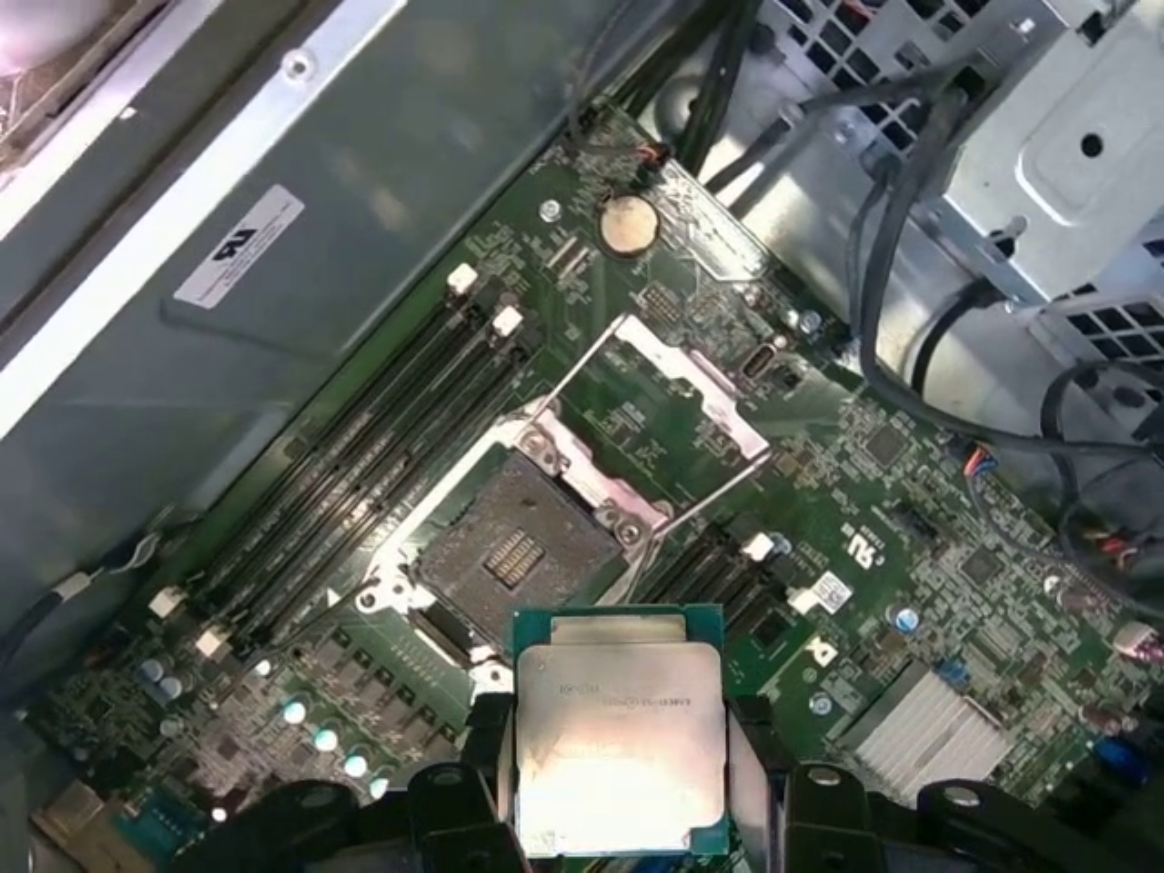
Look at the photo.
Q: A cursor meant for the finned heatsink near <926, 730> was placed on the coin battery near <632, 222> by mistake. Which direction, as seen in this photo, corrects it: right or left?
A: right
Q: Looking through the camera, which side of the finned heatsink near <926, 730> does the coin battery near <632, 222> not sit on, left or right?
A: right
